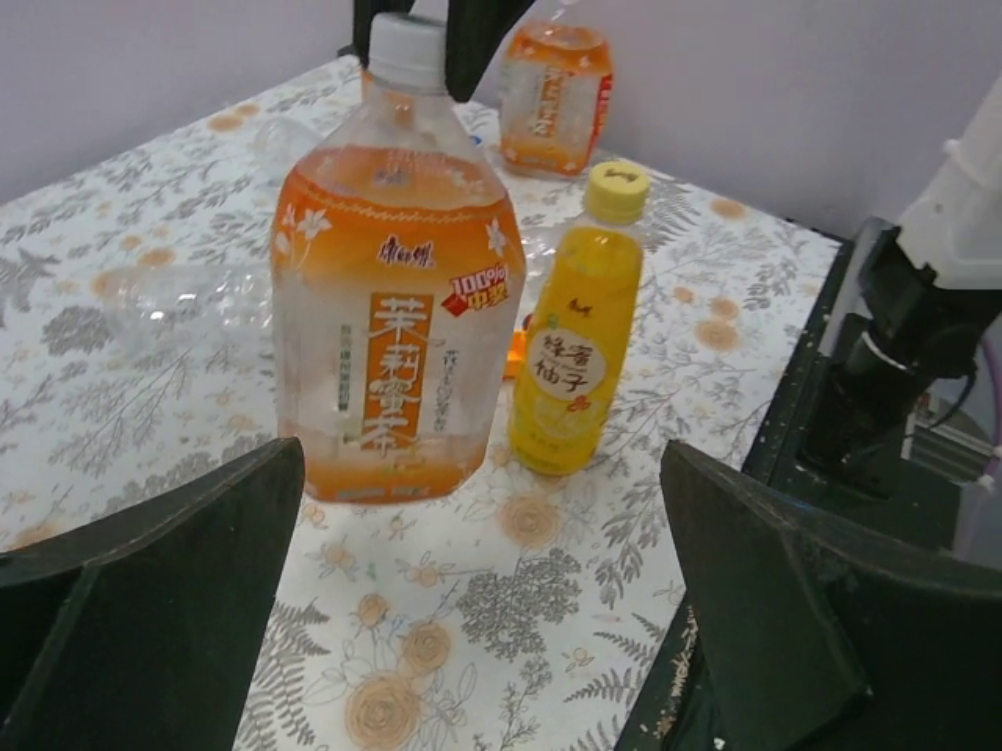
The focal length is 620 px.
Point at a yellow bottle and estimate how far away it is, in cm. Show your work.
Pixel: (583, 319)
Opposite edges: (537, 306), (630, 329)
Apparent size = √((630 − 537)² + (329 − 306)²) = 96 px
Physical size ≈ 5.3 cm
Distance = focal length × physical size / apparent size = 620 × 5.3 / 96 = 34.2 cm
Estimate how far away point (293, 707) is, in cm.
32.8
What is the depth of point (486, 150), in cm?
72.9
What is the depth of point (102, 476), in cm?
40.9
